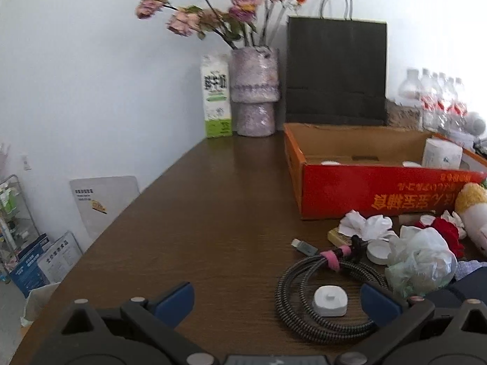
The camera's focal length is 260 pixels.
**Question:** How wide is the white cap at pixel (329, 298), for grasping purposes?
[A] 0.013 meters
[B] 0.060 meters
[C] 0.028 meters
[D] 0.129 meters
**Answer:** [C]

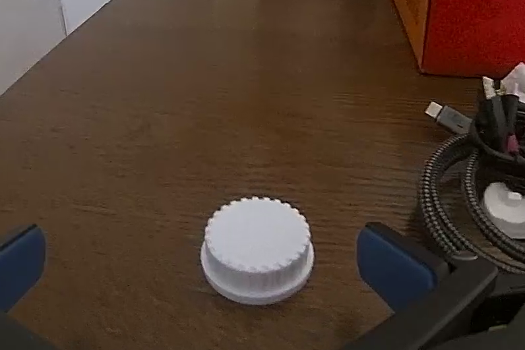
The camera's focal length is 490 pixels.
**Question:** How wide is the white ribbed cap at pixel (256, 255), for grasping purposes?
[A] 0.082 meters
[B] 0.009 meters
[C] 0.039 meters
[D] 0.019 meters
**Answer:** [C]

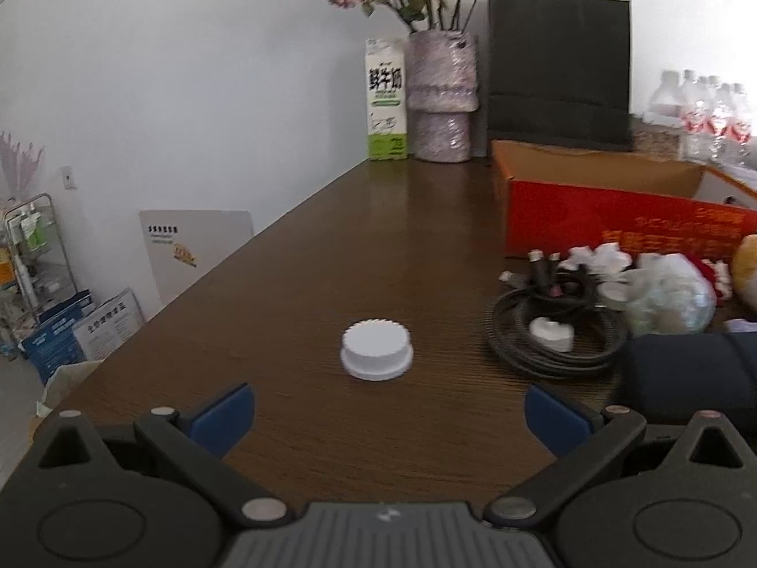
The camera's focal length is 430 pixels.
**Question:** How wide is the ridged white cap at pixel (376, 350), for grasping purposes?
[A] 0.080 meters
[B] 0.040 meters
[C] 0.020 meters
[D] 0.158 meters
**Answer:** [B]

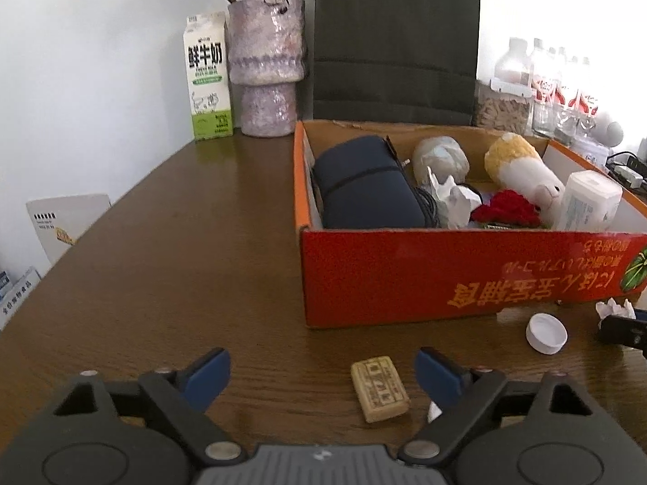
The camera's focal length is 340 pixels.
**Question:** How wide is the small tan eraser at pixel (378, 385), for grasping purposes? Measure in m.
**Answer:** 0.023 meters

